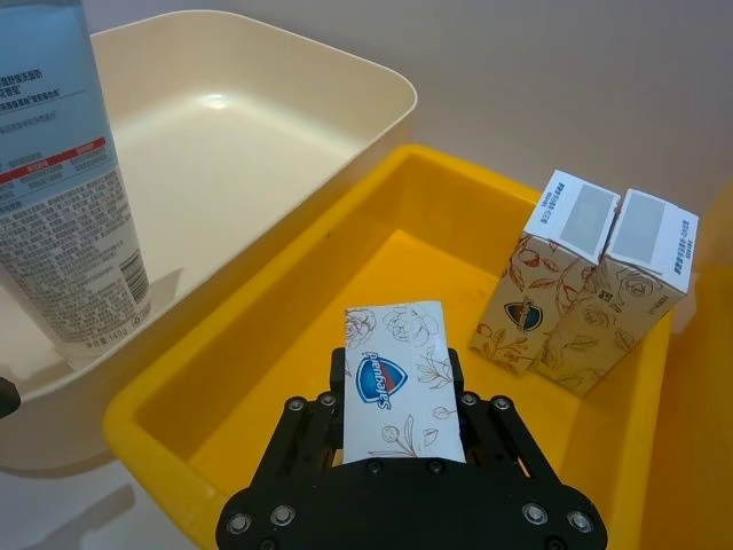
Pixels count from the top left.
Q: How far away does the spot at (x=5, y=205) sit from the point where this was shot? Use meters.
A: roughly 0.158 meters
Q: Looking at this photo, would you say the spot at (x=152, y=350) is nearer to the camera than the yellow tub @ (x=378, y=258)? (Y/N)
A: Y
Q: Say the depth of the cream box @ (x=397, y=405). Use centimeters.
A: roughly 14.2 centimeters
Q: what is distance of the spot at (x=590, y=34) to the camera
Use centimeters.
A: roughly 28.9 centimeters
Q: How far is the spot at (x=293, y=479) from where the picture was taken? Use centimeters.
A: roughly 11.8 centimeters
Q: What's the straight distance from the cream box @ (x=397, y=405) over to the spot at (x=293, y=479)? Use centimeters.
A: roughly 4.0 centimeters
